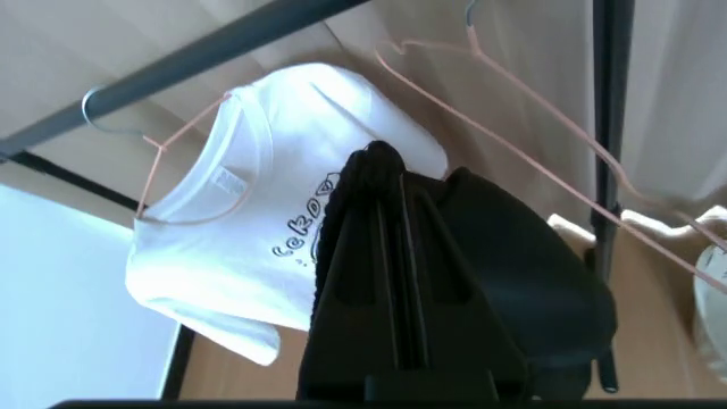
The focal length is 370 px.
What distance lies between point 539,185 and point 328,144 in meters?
0.683

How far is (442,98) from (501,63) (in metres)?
0.109

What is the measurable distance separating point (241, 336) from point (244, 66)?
45.5 centimetres

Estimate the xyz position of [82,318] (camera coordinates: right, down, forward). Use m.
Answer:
(-1.065, 0.430, 1.400)

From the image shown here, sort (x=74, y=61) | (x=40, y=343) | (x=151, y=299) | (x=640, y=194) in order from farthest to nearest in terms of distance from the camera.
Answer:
(x=40, y=343)
(x=640, y=194)
(x=74, y=61)
(x=151, y=299)

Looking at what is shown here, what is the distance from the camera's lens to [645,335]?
1.015 metres

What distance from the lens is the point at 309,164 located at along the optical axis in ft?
1.874

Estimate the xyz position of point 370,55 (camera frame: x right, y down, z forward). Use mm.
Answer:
(17, -253, 616)

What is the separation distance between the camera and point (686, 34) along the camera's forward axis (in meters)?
0.538

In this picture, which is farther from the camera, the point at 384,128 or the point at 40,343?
the point at 40,343

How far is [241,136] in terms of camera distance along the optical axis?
0.478 metres

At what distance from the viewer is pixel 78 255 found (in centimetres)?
140.1

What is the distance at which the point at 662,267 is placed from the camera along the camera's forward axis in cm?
106.5

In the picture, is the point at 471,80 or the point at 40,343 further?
the point at 40,343

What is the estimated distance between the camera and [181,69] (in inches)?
11.06

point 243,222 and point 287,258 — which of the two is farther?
point 287,258

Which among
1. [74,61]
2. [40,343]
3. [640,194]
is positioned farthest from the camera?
[40,343]

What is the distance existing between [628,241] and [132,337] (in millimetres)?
1903

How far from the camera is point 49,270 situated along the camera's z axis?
131.5 cm

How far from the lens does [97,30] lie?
590mm

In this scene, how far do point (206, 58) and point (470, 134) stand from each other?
54.6 centimetres

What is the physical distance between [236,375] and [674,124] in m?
1.758

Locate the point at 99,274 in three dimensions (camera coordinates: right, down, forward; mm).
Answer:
(-1041, 271, 1460)
